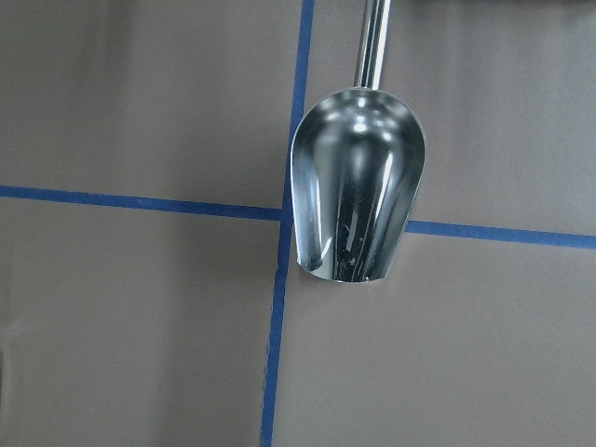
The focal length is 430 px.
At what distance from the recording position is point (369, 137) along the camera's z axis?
1.040 feet

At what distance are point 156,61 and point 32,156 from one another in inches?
5.46

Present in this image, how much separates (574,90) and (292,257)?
261 mm

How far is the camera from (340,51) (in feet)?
1.169

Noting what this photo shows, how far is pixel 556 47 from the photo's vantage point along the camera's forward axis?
1.120 feet

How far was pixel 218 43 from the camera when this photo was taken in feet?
1.199

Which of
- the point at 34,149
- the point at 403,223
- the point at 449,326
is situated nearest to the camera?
the point at 403,223

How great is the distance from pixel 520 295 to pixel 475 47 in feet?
0.664

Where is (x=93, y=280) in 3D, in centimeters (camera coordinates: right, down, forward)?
(-17.7, 5.1, 37.1)

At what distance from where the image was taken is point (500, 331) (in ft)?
1.122

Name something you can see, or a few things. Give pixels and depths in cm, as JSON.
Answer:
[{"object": "metal scoop", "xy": [358, 195], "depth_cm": 32.5}]

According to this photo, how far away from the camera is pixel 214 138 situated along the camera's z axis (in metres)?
0.364

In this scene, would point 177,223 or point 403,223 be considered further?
point 177,223

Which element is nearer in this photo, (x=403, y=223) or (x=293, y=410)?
(x=403, y=223)

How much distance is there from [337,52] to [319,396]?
284 mm

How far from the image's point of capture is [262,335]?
1.174 feet

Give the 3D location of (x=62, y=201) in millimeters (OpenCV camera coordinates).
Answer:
(-206, -18, 375)

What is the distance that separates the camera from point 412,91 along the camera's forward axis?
13.81 inches
